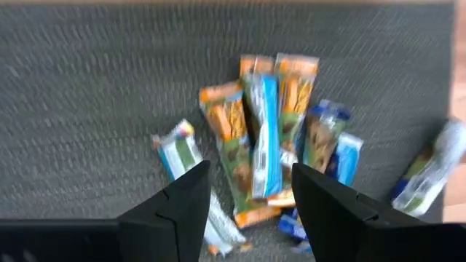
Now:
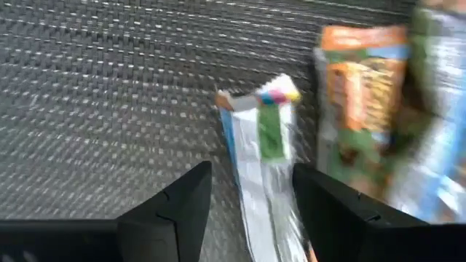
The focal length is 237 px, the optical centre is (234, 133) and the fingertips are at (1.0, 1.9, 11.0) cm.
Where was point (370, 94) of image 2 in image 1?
[230, 121]
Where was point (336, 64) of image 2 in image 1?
[211, 109]
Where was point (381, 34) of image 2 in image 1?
[227, 89]
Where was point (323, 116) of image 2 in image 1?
[215, 136]
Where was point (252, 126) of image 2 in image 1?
[176, 152]
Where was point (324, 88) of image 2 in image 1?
[209, 123]
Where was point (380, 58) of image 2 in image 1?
[230, 101]
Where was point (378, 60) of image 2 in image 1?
[229, 103]
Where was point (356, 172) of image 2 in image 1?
[236, 163]
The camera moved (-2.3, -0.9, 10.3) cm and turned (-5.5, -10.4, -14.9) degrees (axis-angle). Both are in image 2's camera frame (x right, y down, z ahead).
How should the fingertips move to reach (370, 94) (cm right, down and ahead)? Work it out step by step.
In image 1: (230, 121)
Lens distortion: small
Without the rotation = (230, 121) rotated by (5.5, 10.4, 14.9) degrees = (279, 103)
Parallax in x = 279 - 370 = -91 px
Pixels from centre = 279 - 234 = 45 px
Depth = (focal length * move right - pixels from centre * move ahead) / parallax = (237 * (-2.3) - 45 * 10.3) / (-91) = (-545.1 - 463.5) / (-91) = -1008.6 / (-91) = 11.1 cm
Right of the camera = (x - centre x) * depth / focal length = (370 - 234) * 11.1 / 237 = 6.4 cm
Down from the camera = (y - centre y) * depth / focal length = (94 - 133) * 11.1 / 237 = -1.8 cm
Offset = (right, down, depth) - fingertips = (6.4, -1.8, 11.1) - (1.0, 1.9, 11.0) = (5.4, -3.7, 0.1) cm
Is that point where the fingertips would close? no
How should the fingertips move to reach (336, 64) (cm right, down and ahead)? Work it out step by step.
In image 1: (211, 109)
Lens distortion: small
Without the rotation = (211, 109) rotated by (5.5, 10.4, 14.9) degrees = (264, 86)
Parallax in x = 264 - 336 = -72 px
Pixels from centre = 264 - 234 = 30 px
Depth = (focal length * move right - pixels from centre * move ahead) / parallax = (237 * (-2.3) - 30 * 10.3) / (-72) = (-545.1 - 309) / (-72) = -854.1 / (-72) = 11.9 cm
Right of the camera = (x - centre x) * depth / focal length = (336 - 234) * 11.9 / 237 = 5.1 cm
Down from the camera = (y - centre y) * depth / focal length = (64 - 133) * 11.9 / 237 = -3.5 cm
Offset = (right, down, depth) - fingertips = (5.1, -3.5, 11.9) - (1.0, 1.9, 11.0) = (4.1, -5.4, 0.9) cm
Is that point where the fingertips would close? no
